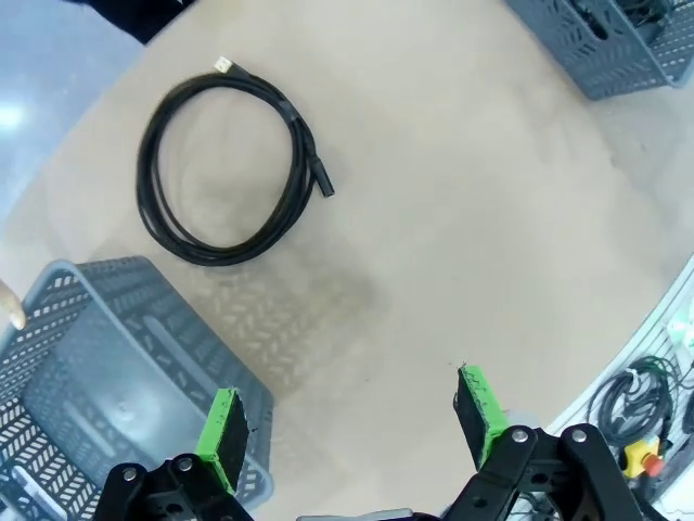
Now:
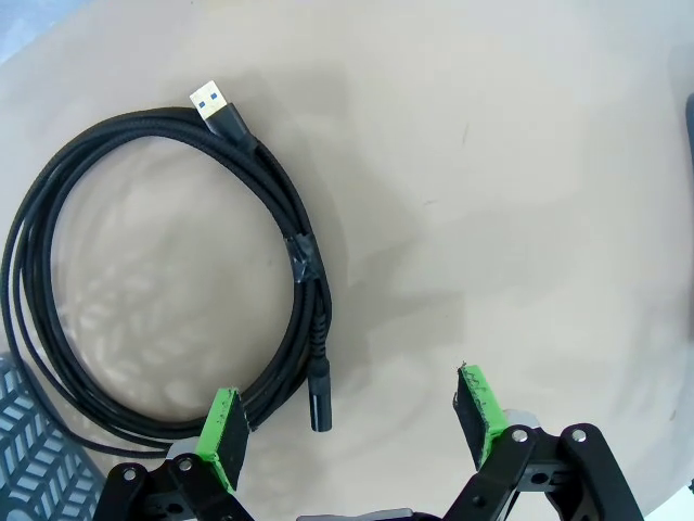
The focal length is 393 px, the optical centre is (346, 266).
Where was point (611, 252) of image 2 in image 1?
[460, 59]
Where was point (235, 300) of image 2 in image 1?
[263, 151]
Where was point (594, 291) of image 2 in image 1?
[462, 83]
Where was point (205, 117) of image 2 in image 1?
[223, 71]
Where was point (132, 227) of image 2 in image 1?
[201, 138]
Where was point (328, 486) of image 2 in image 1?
[358, 261]
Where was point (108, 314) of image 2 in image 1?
[198, 190]
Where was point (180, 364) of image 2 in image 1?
[244, 201]
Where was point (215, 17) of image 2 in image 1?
[210, 35]
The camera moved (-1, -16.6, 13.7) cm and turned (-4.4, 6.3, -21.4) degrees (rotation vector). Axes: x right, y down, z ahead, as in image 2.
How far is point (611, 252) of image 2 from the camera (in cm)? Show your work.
In image 1: (460, 59)
Lens distortion: too large to triangulate
Depth: about 18.9 cm
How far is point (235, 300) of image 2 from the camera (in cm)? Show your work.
In image 1: (263, 151)
Lens distortion: small
Corrected for the turn = (263, 151) rotated by (4.4, -6.3, 21.4) degrees = (271, 83)
Disparity in y = 83 - 300 = -217 px
Pixels from centre = 83 - 266 = -183 px
Depth = (focal length * move down - pixels from centre * move ahead) / disparity = (393 * (-16.6) - (-183) * 13.7) / (-217) = (-6523.8 - (-2507.1)) / (-217) = -4016.7 / (-217) = 18.5 cm
